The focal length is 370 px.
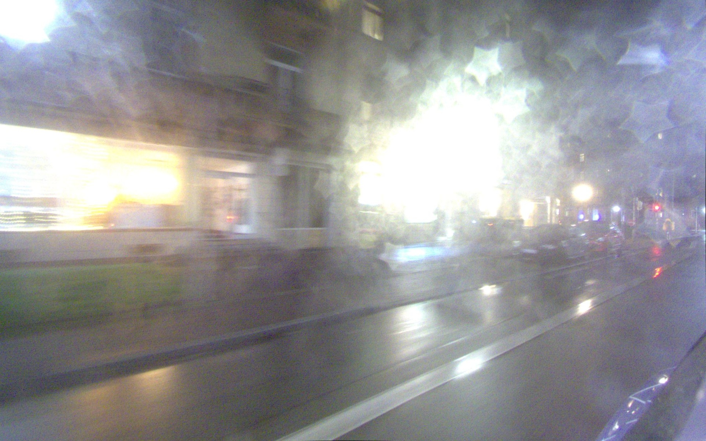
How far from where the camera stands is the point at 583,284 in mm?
8891

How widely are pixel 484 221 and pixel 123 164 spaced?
57.5 feet

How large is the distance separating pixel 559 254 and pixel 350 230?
7.66 m

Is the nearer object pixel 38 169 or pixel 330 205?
pixel 38 169

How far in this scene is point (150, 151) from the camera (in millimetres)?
11713

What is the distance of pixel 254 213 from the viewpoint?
12.9m

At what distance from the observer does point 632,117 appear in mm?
40070

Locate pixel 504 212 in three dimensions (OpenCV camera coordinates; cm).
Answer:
(1059, -27, 2470)

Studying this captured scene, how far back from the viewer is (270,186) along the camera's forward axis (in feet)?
41.3

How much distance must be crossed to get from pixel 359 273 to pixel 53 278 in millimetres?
5934

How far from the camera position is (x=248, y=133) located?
1116 centimetres

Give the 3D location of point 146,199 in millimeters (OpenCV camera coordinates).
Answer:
(-8368, -666, 15156)

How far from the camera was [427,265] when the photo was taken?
34.9ft

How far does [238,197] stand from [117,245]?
18.0ft

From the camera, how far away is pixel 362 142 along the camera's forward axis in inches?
599

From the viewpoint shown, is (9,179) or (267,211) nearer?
(9,179)

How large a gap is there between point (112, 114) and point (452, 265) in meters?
9.98

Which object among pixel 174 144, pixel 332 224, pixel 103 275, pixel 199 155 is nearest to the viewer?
pixel 103 275

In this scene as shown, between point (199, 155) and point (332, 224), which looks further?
point (332, 224)

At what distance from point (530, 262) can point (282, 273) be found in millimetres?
9368

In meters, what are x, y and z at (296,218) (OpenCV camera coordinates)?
(-1.91, 0.09, 13.56)

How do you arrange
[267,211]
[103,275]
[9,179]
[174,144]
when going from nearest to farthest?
[103,275] < [9,179] < [174,144] < [267,211]

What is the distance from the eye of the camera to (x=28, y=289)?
17.5 feet
